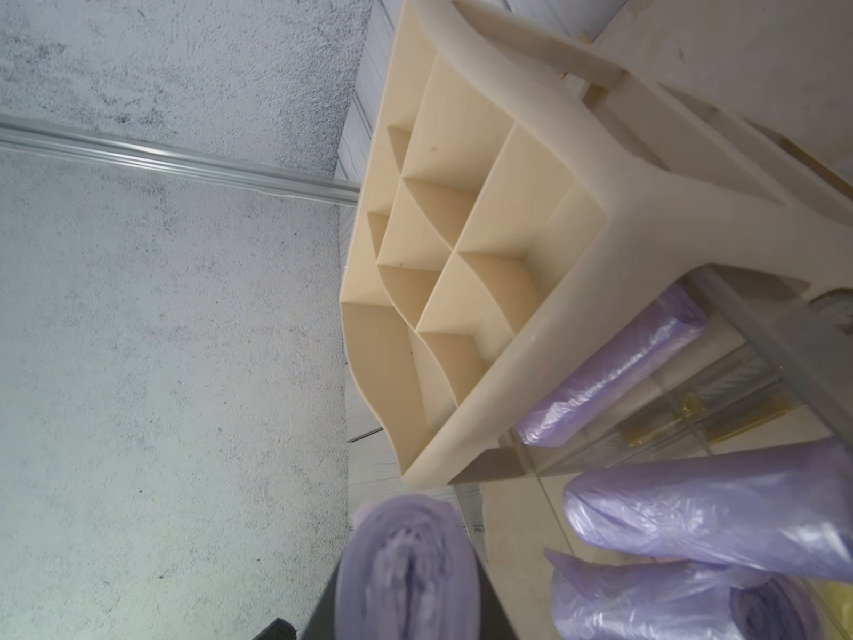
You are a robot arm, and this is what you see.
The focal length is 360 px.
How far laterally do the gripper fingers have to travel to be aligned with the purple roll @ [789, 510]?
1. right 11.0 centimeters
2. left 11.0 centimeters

1

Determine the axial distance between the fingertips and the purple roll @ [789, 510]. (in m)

0.011 meters.

